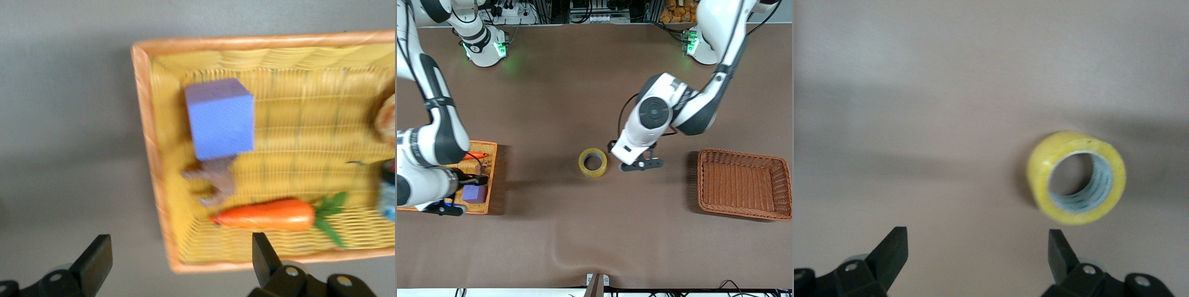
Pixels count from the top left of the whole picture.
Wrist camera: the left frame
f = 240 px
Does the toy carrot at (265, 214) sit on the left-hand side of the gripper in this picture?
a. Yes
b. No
b. No
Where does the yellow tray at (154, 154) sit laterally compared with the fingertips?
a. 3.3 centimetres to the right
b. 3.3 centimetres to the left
b. 3.3 centimetres to the left
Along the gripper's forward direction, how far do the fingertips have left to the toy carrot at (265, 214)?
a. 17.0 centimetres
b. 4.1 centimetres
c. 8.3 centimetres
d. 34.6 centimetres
a. 17.0 centimetres
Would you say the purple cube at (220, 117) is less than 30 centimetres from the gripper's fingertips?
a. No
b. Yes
b. Yes
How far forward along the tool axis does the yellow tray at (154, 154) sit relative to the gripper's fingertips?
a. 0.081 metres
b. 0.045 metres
a. 0.081 metres
